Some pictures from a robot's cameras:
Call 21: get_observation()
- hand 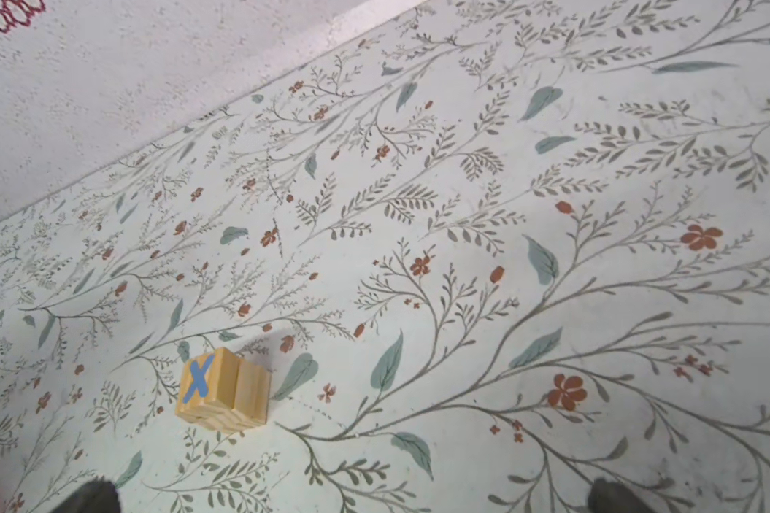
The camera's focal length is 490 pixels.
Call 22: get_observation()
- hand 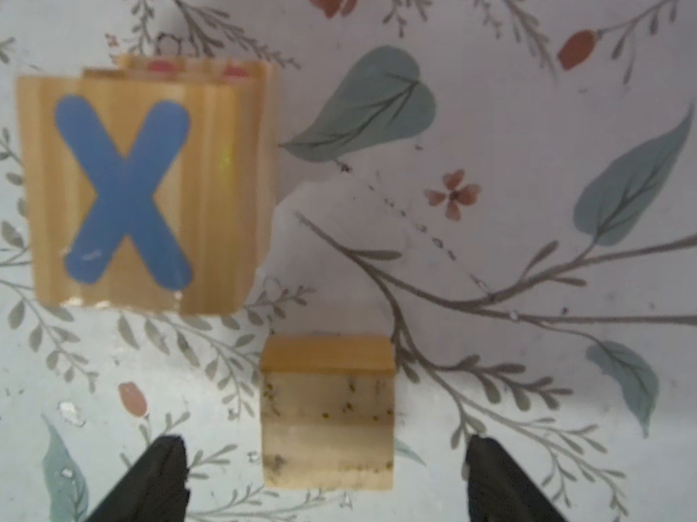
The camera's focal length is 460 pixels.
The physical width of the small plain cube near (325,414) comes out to 2.9 cm.
